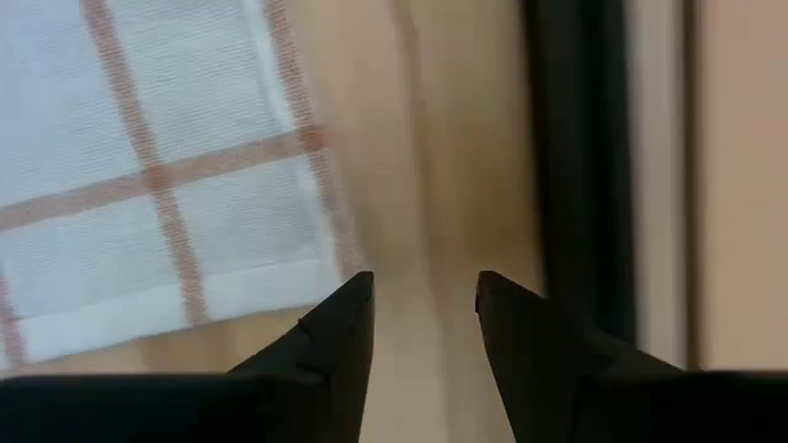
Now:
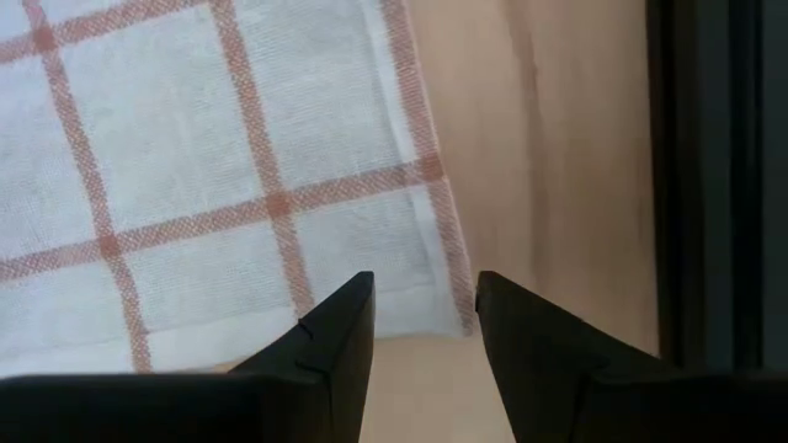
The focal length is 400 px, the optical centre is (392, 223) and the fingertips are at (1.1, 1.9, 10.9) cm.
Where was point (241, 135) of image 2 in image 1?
[111, 105]
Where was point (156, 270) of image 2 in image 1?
[27, 251]
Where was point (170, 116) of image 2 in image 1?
[30, 82]
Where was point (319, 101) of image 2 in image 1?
[192, 69]
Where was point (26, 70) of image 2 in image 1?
out of view
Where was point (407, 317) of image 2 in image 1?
[294, 289]
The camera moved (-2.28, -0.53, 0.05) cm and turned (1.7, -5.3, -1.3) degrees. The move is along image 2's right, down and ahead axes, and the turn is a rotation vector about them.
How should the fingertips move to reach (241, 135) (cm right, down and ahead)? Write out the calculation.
In image 1: (111, 105)
Lens distortion: small
With the camera's turn undone = (111, 105) rotated by (-1.7, 5.3, 1.3) degrees = (167, 119)
Disparity in x = 167 - 241 = -74 px
Pixels from centre = 167 - 392 = -225 px
Depth = (focal length * move right - pixels from centre * move ahead) / disparity = (400 * (-2.28) - (-225) * 0.05) / (-74) = (-912 - (-11.25)) / (-74) = -900.75 / (-74) = 12.2 cm
Right of the camera = (x - centre x) * depth / focal length = (241 - 392) * 12.2 / 400 = -4.6 cm
Down from the camera = (y - centre y) * depth / focal length = (135 - 223) * 12.2 / 400 = -2.7 cm
Offset = (right, down, depth) - fingertips = (-4.6, -2.7, 12.2) - (1.1, 1.9, 10.9) = (-5.7, -4.6, 1.3) cm
Would the fingertips close on that exact spot? no
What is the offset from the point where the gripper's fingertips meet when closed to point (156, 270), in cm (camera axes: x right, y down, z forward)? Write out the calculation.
In image 1: (27, 251)
Lens distortion: small
With the camera's turn undone = (27, 251) rotated by (-1.7, 5.3, 1.3) degrees = (88, 253)
Disparity in x = 88 - 156 = -68 px
Pixels from centre = 88 - 392 = -304 px
Depth = (focal length * move right - pixels from centre * move ahead) / disparity = (400 * (-2.28) - (-304) * 0.05) / (-68) = (-912 - (-15.2)) / (-68) = -896.8 / (-68) = 13.2 cm
Right of the camera = (x - centre x) * depth / focal length = (156 - 392) * 13.2 / 400 = -7.8 cm
Down from the camera = (y - centre y) * depth / focal length = (270 - 223) * 13.2 / 400 = 1.6 cm
Offset = (right, down, depth) - fingertips = (-7.8, 1.6, 13.2) - (1.1, 1.9, 10.9) = (-8.9, -0.3, 2.3) cm
Would the fingertips close on that exact spot? no
